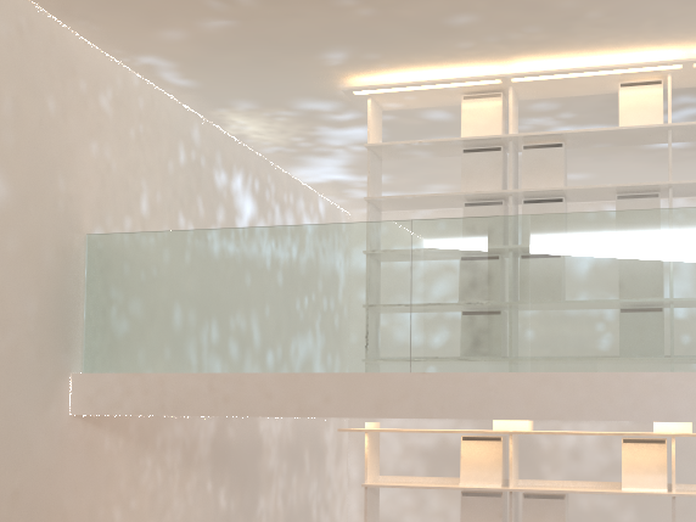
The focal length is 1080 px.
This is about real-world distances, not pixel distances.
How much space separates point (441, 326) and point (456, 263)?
320 mm

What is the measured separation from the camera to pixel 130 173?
6.48 m

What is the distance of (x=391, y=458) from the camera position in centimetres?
1058

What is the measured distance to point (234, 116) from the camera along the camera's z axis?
24.7 feet

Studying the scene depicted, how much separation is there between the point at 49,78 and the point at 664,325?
10.9 ft

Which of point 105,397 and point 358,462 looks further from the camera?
point 358,462

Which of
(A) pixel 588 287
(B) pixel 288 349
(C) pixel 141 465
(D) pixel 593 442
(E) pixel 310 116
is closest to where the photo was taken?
(A) pixel 588 287

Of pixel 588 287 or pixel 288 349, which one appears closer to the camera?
pixel 588 287

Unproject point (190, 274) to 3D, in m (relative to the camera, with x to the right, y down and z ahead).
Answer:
(-0.84, 0.07, 5.71)

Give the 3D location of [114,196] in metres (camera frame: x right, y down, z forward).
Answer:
(-1.35, -0.37, 6.27)

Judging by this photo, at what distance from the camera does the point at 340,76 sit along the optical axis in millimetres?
6634

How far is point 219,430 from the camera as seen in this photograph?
7.61 meters

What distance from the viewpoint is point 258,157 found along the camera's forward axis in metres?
8.57

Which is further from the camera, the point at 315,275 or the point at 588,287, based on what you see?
the point at 315,275

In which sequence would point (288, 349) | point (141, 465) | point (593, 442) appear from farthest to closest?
point (593, 442) → point (141, 465) → point (288, 349)

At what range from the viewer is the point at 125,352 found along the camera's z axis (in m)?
5.76

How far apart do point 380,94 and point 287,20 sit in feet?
3.73

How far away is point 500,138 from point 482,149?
202 millimetres

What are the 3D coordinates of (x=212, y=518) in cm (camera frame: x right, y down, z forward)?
(-95, 180, 742)

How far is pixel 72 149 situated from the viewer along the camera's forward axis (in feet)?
19.2

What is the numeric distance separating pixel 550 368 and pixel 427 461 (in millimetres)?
5550

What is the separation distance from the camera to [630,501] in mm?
9897

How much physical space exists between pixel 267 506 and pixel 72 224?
11.6 feet
